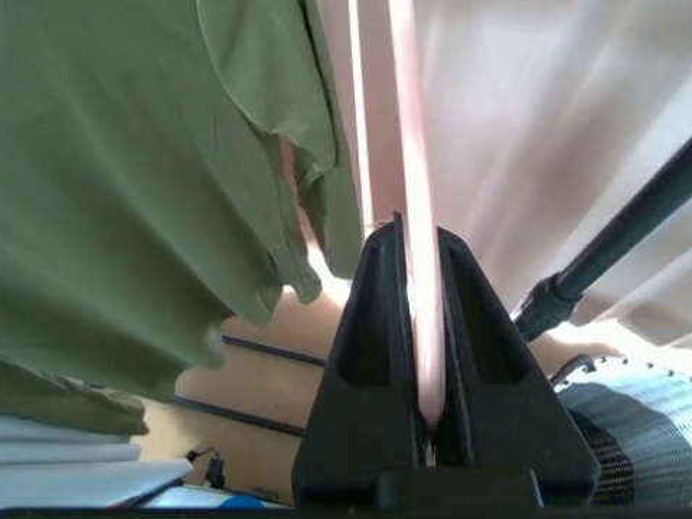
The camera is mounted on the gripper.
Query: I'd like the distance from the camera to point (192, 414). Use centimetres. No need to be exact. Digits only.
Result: 101
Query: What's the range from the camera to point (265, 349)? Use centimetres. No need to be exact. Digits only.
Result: 105
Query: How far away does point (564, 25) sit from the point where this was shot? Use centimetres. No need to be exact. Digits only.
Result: 43
